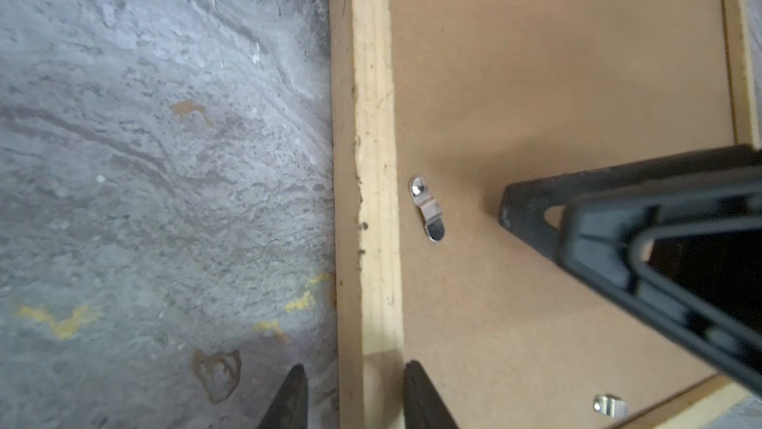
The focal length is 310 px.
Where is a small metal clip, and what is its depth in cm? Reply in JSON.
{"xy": [426, 204], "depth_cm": 11.6}
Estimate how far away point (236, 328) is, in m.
0.10
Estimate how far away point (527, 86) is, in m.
0.14
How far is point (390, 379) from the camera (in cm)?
9.4
